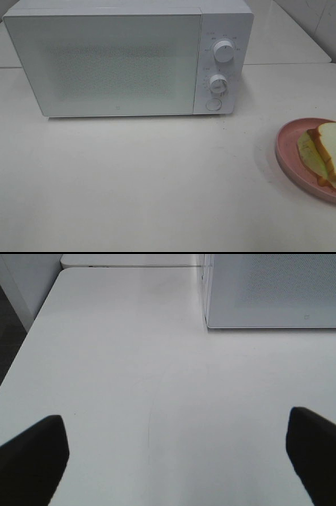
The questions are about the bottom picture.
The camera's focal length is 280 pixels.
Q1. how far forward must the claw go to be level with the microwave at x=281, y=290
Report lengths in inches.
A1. About 14.9 inches

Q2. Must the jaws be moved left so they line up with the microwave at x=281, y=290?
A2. No

